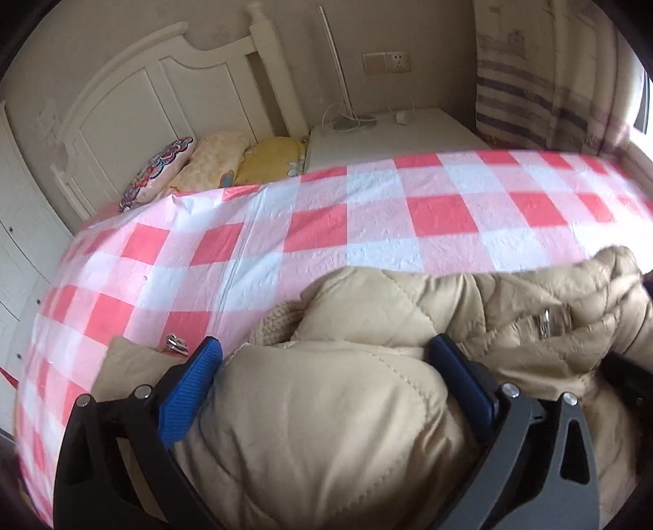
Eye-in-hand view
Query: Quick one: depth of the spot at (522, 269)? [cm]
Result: About 14.8cm
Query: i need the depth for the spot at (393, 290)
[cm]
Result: About 11.5cm
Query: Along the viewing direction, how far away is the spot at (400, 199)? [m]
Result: About 0.228m
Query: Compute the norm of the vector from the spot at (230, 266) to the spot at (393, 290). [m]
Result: About 0.164m
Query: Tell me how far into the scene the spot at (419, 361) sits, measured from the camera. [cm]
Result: About 9.3cm
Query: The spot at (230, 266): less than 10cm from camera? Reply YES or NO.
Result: NO
